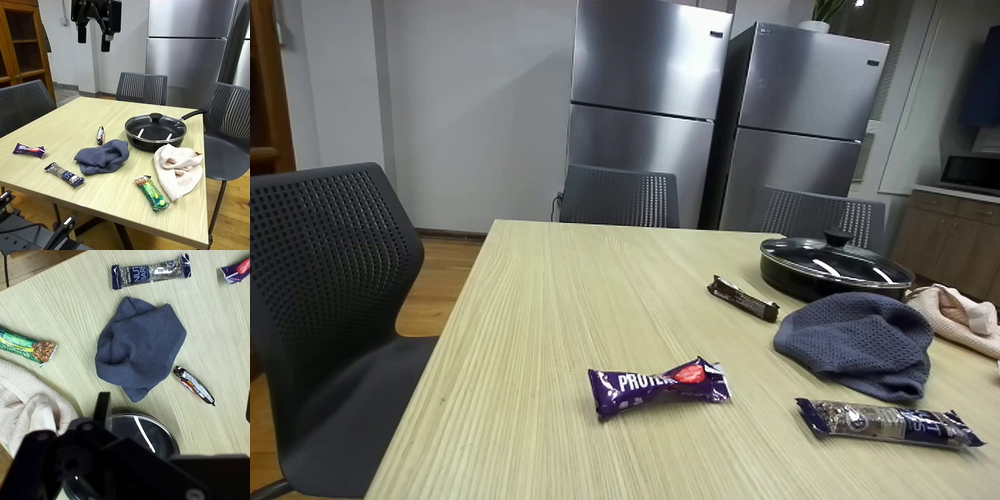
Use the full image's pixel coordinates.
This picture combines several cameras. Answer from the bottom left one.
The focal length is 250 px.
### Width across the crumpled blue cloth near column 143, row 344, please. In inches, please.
7.0

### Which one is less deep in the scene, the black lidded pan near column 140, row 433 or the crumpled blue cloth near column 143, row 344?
crumpled blue cloth

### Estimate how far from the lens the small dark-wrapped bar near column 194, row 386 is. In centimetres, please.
59.9

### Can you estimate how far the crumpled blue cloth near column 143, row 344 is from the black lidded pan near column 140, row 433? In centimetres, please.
23.8

